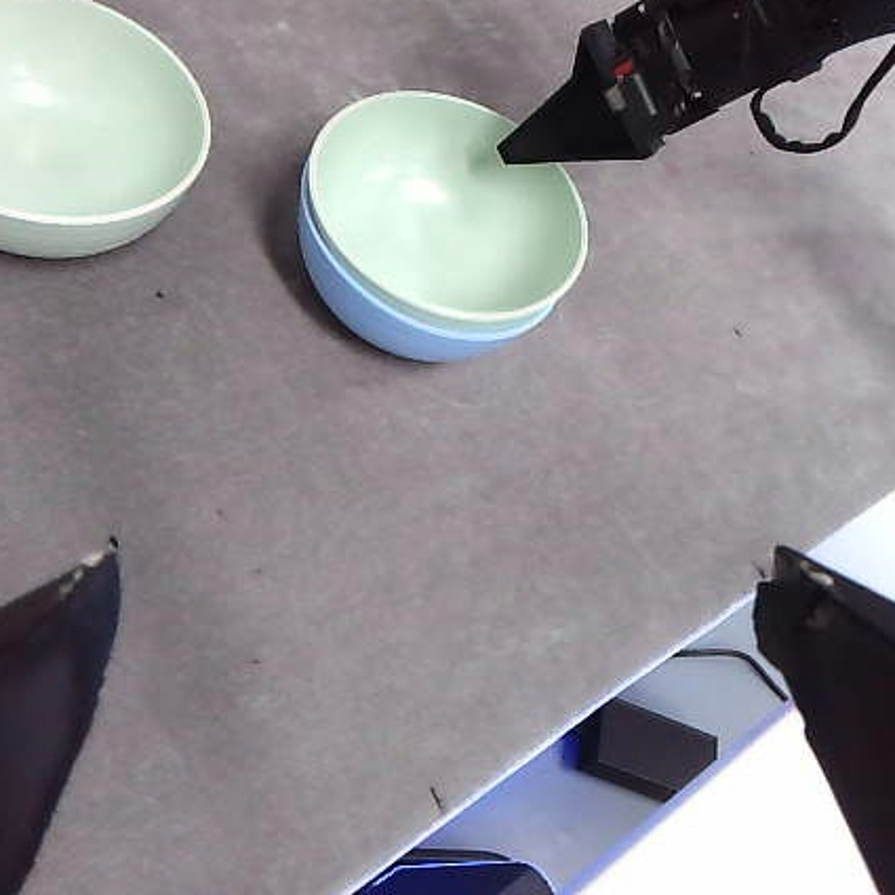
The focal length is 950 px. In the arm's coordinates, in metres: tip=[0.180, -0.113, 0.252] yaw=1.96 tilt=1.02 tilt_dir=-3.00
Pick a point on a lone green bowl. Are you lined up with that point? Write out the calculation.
Lone green bowl: at (30, 106)
Where the gripper would land, going straight down: (172, 877)
Gap right in the image ≈ -0.120 m
Gap up in the image ≈ 0.322 m
Image right, in the arm's axes = (cos(yaw), sin(yaw)) = (cos(1.96), sin(1.96)) = (-0.379, 0.925)
Image up, in the arm's axes = (-sin(yaw), cos(yaw)) = (-0.925, -0.379)
Move = gap right * image right + gap up * image up = -0.120 * (-0.379, 0.925) + 0.322 * (-0.925, -0.379) = (-0.252, -0.233) m
New position = tip + move = (0.180, -0.113) + (-0.252, -0.233) = (-0.072, -0.346) m
Length of the move = sqrt((-0.252)^2 + (-0.233)^2) = 0.343 m
Lined up (within 0.02 m)? 0.343 >= 0.02, so no
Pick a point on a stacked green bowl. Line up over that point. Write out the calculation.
Stacked green bowl: at (443, 211)
Where the gripper would land, going straight down: (172, 877)
Gap right in the image ≈ 0.090 m
Gap up in the image ≈ 0.327 m
Image right, in the arm's axes = (cos(yaw), sin(yaw)) = (cos(1.96), sin(1.96)) = (-0.379, 0.925)
Image up, in the arm's axes = (-sin(yaw), cos(yaw)) = (-0.925, -0.379)
Move = gap right * image right + gap up * image up = 0.090 * (-0.379, 0.925) + 0.327 * (-0.925, -0.379) = (-0.337, -0.041) m
New position = tip + move = (0.180, -0.113) + (-0.337, -0.041) = (-0.157, -0.154) m
Length of the move = sqrt((-0.337)^2 + (-0.041)^2) = 0.339 m
Lined up already (within 0.02 m)? 0.339 >= 0.02, so no
